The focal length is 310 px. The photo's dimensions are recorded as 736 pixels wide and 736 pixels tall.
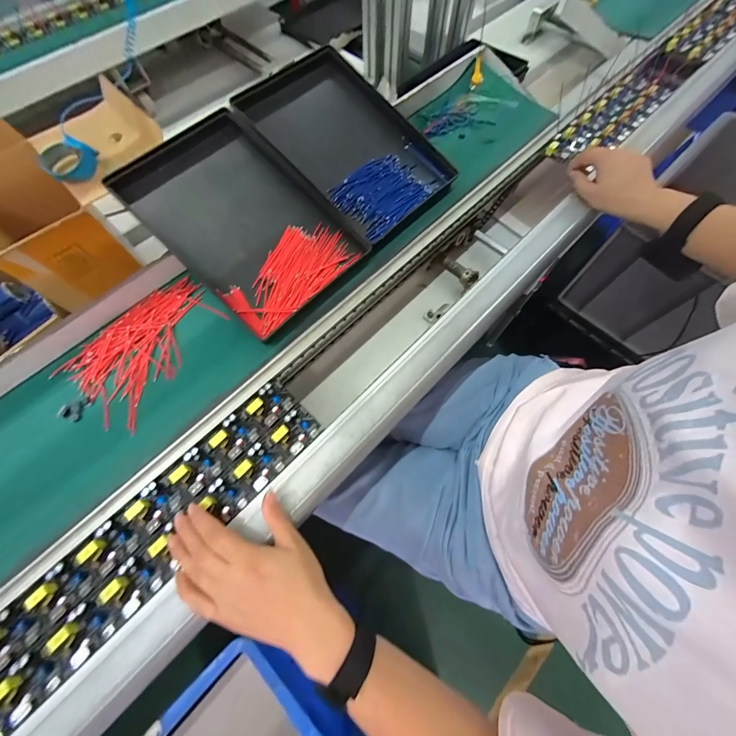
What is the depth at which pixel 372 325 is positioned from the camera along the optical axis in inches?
22.35

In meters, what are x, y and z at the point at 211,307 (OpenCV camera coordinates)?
(-0.208, -0.081, 0.415)

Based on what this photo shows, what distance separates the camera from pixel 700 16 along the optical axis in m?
0.694

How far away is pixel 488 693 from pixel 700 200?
110.9 centimetres

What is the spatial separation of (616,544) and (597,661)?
7.2 cm

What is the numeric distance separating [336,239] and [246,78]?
2.231 feet

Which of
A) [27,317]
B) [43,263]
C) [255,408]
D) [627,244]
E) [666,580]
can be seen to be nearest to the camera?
[666,580]

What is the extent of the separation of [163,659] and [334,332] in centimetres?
38.6

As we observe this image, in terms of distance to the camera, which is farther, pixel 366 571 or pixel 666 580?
pixel 366 571

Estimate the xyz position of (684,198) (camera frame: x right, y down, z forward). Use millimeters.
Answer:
(411, -220, 404)

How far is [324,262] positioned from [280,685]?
1.823 ft

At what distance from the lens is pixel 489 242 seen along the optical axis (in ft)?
1.839

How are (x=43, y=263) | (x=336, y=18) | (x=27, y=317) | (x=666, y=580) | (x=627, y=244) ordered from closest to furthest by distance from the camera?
1. (x=666, y=580)
2. (x=43, y=263)
3. (x=27, y=317)
4. (x=627, y=244)
5. (x=336, y=18)

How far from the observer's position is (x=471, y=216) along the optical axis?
501 millimetres

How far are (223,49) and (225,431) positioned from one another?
39.13 inches

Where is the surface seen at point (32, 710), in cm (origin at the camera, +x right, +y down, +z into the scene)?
(-29.6, 30.3, 27.6)

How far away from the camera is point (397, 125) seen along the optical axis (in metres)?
0.485

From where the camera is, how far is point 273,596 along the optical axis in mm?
272

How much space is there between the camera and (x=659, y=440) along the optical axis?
21.5 centimetres

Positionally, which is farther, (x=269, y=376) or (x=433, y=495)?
(x=433, y=495)

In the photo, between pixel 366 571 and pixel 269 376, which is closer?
pixel 269 376

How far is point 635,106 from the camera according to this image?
0.568m

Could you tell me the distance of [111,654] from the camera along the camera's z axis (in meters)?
0.282
